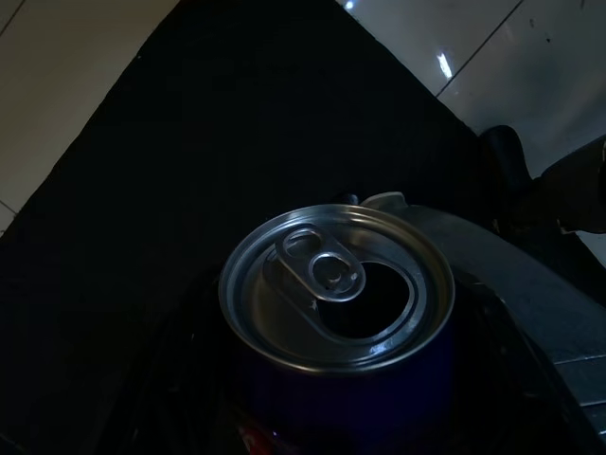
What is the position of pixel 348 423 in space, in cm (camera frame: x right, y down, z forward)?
(0.8, 3.5, 6.9)

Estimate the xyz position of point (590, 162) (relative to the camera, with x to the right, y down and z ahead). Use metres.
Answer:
(0.261, -0.061, 0.340)

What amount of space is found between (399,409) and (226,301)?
39 millimetres

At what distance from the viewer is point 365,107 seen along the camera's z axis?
57.7 centimetres

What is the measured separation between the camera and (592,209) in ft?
1.13

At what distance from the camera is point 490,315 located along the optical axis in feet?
0.24

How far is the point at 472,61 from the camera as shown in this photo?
57.8cm

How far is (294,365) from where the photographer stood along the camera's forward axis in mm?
67

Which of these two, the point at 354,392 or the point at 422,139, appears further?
the point at 422,139

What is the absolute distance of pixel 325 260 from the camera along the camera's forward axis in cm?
8.4

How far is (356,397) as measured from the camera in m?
0.07

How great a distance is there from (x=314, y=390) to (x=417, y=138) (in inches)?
22.75

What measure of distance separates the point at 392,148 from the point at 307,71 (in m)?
0.17

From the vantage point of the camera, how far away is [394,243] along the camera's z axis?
0.09 metres

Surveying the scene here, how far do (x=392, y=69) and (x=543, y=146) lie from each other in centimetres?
27.4

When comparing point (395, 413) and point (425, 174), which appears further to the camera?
point (425, 174)

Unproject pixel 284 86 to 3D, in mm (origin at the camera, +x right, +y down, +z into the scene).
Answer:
(-29, -210, 558)

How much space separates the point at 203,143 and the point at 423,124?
13.38 inches

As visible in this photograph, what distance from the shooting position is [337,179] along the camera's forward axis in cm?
58.4

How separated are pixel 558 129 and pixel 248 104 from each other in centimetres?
49.1

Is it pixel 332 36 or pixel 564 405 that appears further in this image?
pixel 332 36
